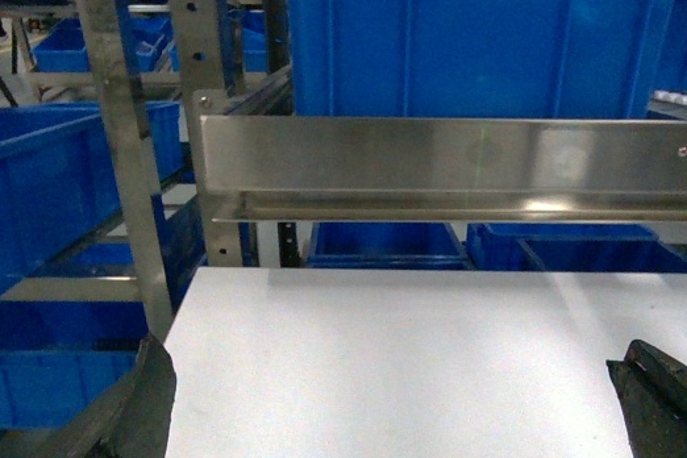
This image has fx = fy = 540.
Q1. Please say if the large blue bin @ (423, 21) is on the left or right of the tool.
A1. Right

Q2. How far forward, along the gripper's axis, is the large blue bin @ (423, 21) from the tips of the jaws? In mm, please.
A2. 420 mm

